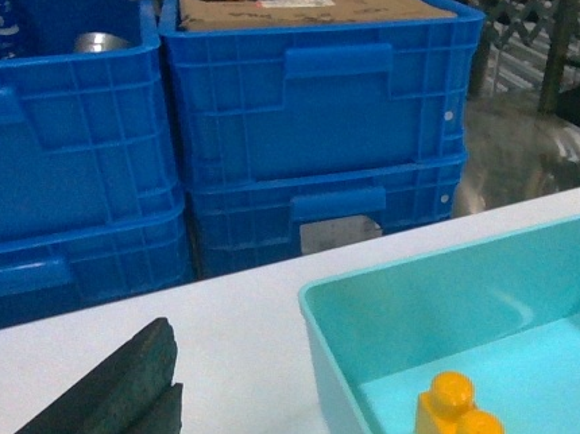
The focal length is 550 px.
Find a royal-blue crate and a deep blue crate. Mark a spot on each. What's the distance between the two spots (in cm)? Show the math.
Royal-blue crate: at (317, 100), depth ≈ 54.9 cm
Deep blue crate: at (248, 228), depth ≈ 59.9 cm
Difference across the image ≈ 15.3 cm
Depth difference = 59.9 - 54.9 = 5.0 cm
Straight-line distance = sqrt(difference across the image^2 + depth difference^2) = sqrt(15.3^2 + 5.0^2) = 16.1 cm
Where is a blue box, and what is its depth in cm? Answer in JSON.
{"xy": [521, 310], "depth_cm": 43.6}
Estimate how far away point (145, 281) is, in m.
0.544
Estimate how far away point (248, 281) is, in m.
0.513
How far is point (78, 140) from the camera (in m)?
0.456
